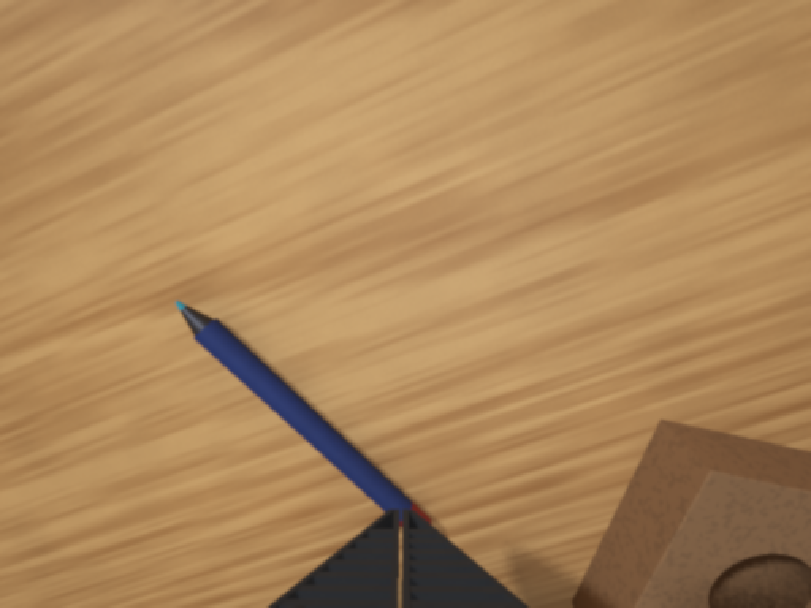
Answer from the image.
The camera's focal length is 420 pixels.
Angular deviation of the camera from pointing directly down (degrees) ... 18°
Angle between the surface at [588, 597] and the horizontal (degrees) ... 90°
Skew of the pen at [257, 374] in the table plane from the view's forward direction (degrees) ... 46°
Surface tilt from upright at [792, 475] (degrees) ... 0°
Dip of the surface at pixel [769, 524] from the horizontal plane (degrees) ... 0°
